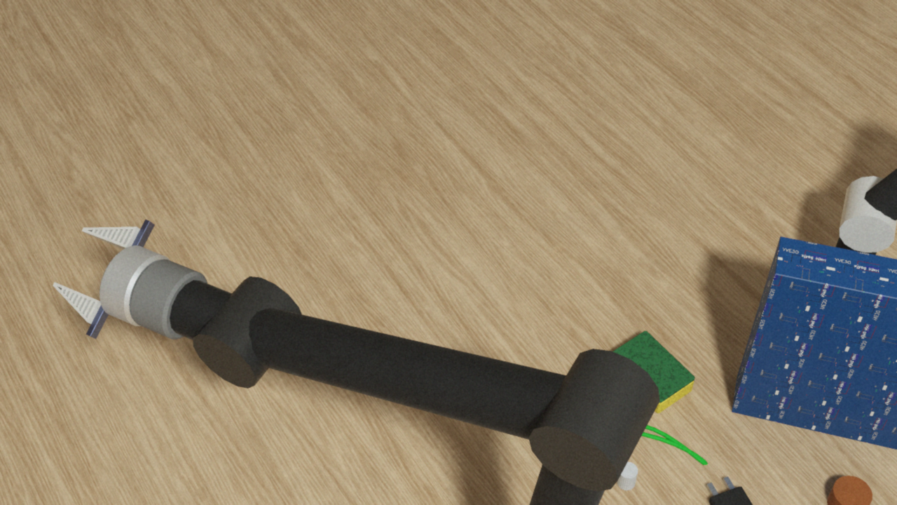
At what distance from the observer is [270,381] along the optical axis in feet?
4.766

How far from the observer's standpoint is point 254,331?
1.005 m

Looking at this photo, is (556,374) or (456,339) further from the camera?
(456,339)

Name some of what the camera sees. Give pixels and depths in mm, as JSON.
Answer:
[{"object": "sponge", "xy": [659, 368], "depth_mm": 1416}]

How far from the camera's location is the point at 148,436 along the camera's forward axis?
140.3 centimetres

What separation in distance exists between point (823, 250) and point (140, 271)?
71.3cm

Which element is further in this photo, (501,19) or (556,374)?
(501,19)

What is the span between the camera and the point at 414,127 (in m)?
1.754

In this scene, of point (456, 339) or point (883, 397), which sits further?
point (456, 339)

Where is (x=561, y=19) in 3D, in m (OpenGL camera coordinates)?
(0.192, 0.394, -1.917)

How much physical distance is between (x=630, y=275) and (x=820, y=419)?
0.322 m

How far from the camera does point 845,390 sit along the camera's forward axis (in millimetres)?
1313

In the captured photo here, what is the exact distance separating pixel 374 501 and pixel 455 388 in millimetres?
512

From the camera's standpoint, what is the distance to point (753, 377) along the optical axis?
4.410ft

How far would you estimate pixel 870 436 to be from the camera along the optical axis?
1365mm

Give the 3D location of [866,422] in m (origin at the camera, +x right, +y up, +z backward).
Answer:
(0.498, -0.202, -1.347)

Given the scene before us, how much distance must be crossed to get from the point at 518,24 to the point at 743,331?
2.294 ft

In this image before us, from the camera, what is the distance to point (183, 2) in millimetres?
1969
